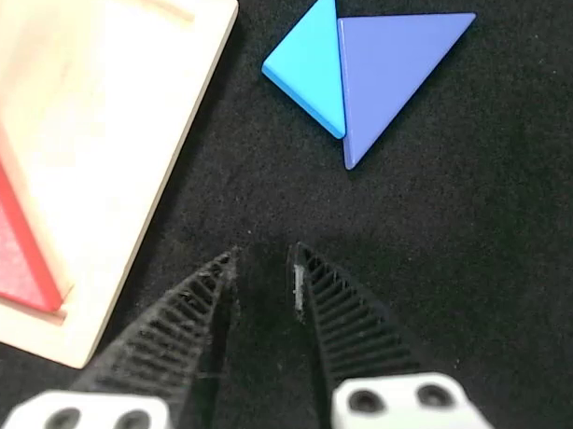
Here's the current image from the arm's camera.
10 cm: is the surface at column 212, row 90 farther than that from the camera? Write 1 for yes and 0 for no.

1

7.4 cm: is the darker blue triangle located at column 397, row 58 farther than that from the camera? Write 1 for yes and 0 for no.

1

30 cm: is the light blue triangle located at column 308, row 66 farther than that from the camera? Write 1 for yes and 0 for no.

0

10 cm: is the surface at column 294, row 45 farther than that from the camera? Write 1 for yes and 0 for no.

1

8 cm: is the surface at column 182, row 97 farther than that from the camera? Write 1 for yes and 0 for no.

1

